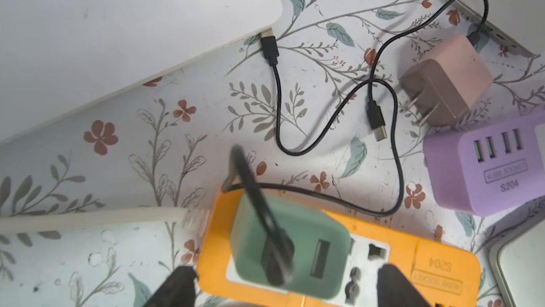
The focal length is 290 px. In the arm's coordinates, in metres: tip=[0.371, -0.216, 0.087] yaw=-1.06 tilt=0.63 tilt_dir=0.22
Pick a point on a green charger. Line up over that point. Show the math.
Green charger: at (331, 232)
Where the gripper would land: (265, 227)
Gap right in the picture ~ 0.016 m
Gap up in the picture ~ 0.010 m
Picture right, in the arm's axes = (cos(yaw), sin(yaw)) = (cos(-1.06), sin(-1.06)) = (0.489, -0.872)
Picture up, in the arm's axes = (-sin(yaw), cos(yaw)) = (0.872, 0.489)
Move = gap right * picture right + gap up * picture up = 0.016 * (0.489, -0.872) + 0.010 * (0.872, 0.489) = (0.017, -0.009) m
Goal = tip + move = (0.371, -0.216) + (0.017, -0.009) = (0.388, -0.225) m
Distance to move = sqrt(0.017**2 + (-0.009)**2) = 0.019 m
Lined up before moving (within 0.02 m)? 0.019 < 0.02, so yes
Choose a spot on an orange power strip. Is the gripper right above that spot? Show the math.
Orange power strip: at (430, 263)
Where the gripper would land: (265, 227)
Gap right in the picture ~ 0.090 m
Gap up in the picture ~ -0.018 m
Picture right, in the arm's axes = (cos(yaw), sin(yaw)) = (cos(-1.06), sin(-1.06)) = (0.489, -0.872)
Picture up, in the arm's axes = (-sin(yaw), cos(yaw)) = (0.872, 0.489)
Move = gap right * picture right + gap up * picture up = 0.090 * (0.489, -0.872) + (-0.018) * (0.872, 0.489) = (0.028, -0.087) m
Goal = tip + move = (0.371, -0.216) + (0.028, -0.087) = (0.399, -0.303) m
Distance to move = sqrt(0.028**2 + (-0.087)**2) = 0.091 m
Lined up (within 0.02 m)? 0.091 >= 0.02, so no
